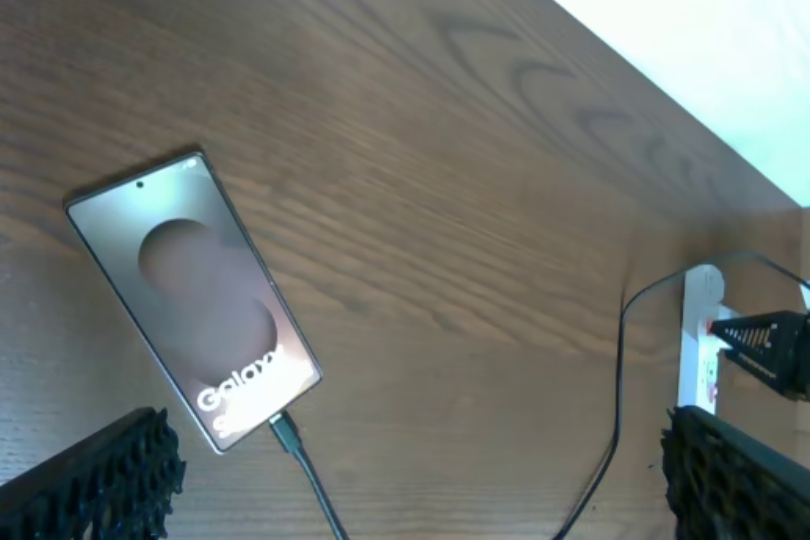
* **the phone span across (centimeters):** 7.7
* **the phone span (centimeters):** 16.1
